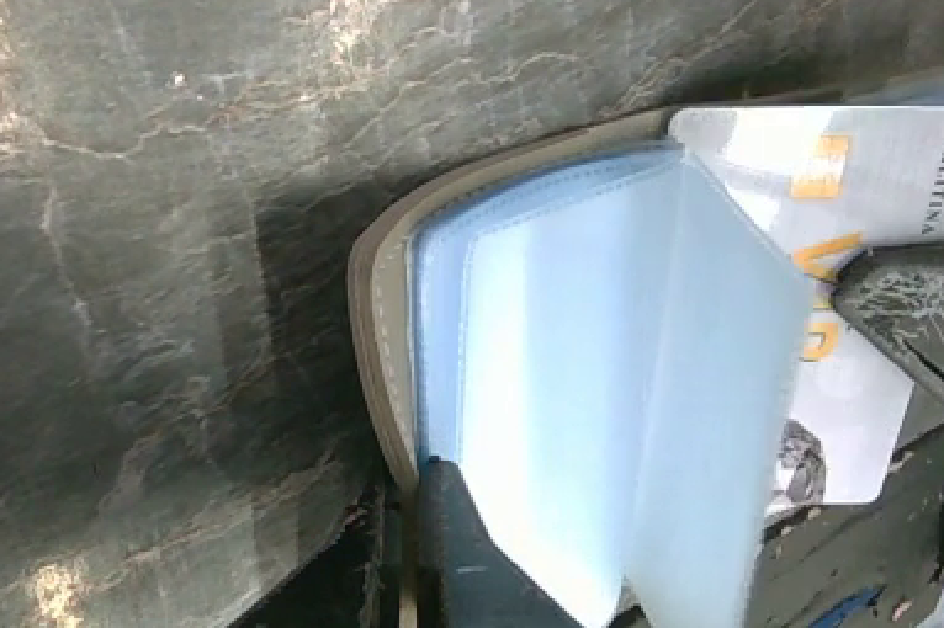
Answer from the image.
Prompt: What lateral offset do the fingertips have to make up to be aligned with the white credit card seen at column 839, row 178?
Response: 7.4 cm to the right.

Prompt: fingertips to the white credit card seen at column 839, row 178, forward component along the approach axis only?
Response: Approximately 5.0 cm.

